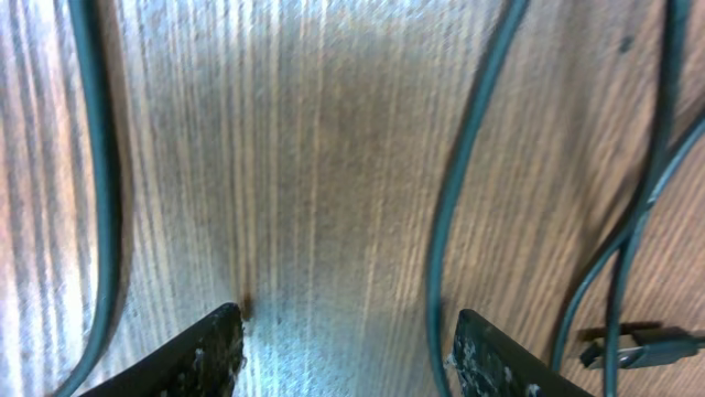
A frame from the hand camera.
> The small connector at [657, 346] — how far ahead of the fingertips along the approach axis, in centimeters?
1.1 centimeters
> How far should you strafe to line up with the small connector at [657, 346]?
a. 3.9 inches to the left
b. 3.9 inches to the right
b
